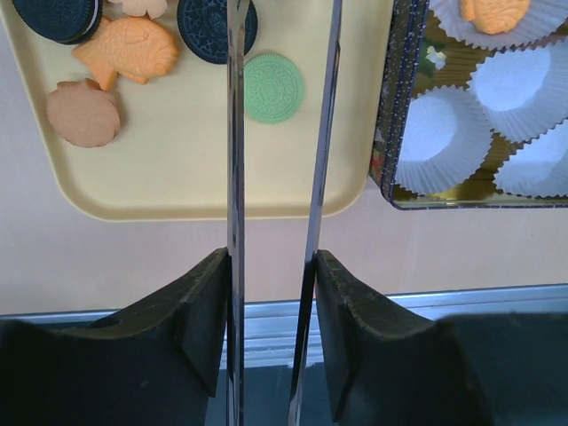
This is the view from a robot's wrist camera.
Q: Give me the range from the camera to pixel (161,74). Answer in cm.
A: 20 centimeters
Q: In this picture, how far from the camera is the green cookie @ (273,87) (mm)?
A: 224 millimeters
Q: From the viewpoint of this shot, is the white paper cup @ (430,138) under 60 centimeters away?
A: yes
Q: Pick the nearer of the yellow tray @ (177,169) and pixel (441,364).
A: pixel (441,364)
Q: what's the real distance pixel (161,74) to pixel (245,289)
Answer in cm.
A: 19 centimeters
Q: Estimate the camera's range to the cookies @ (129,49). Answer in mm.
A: 197 millimeters
